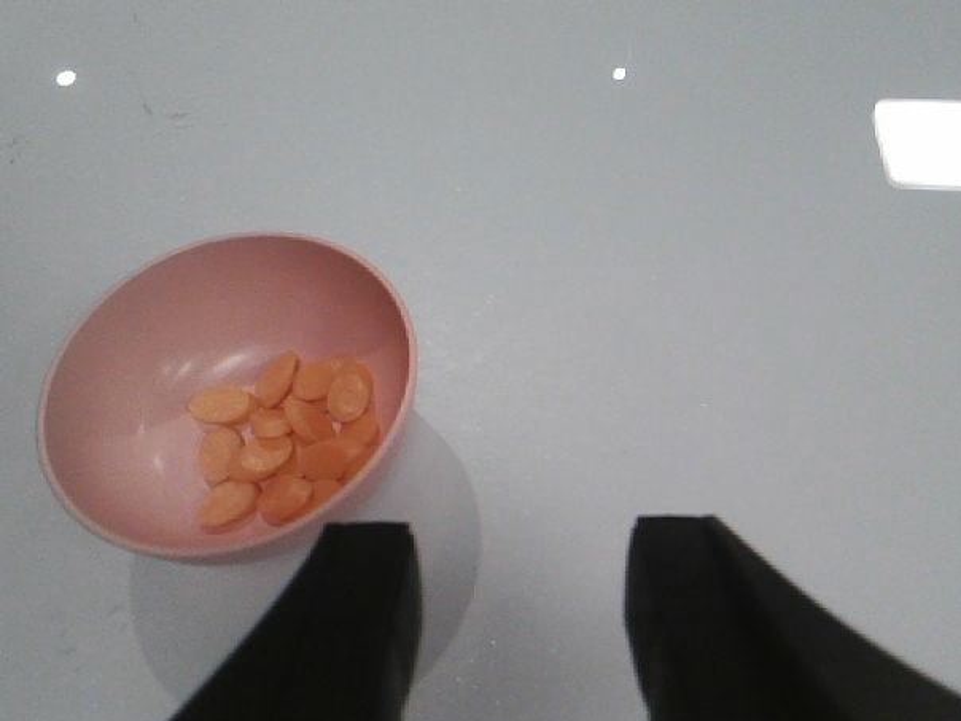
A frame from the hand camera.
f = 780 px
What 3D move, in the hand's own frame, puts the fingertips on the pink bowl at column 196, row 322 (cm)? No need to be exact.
left: 13; down: 3; forward: 22
